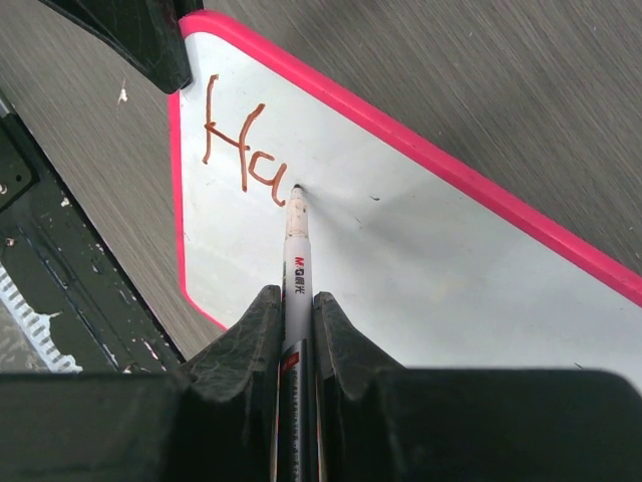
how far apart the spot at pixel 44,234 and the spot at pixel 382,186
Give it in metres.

It comes to 0.393 m.

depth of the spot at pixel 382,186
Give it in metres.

0.154 m.

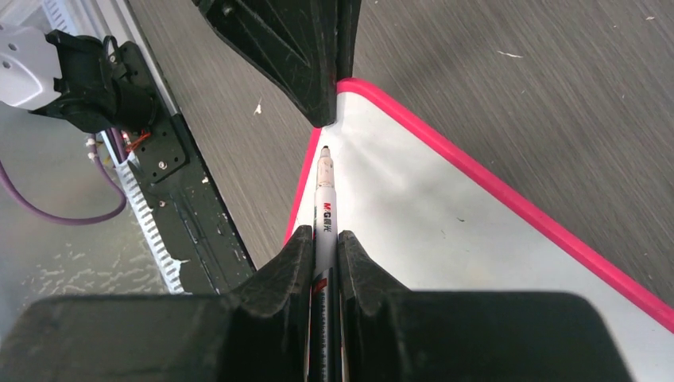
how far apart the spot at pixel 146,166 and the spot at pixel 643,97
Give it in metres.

It comes to 0.577 m.

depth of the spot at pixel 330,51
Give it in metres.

0.159 m.

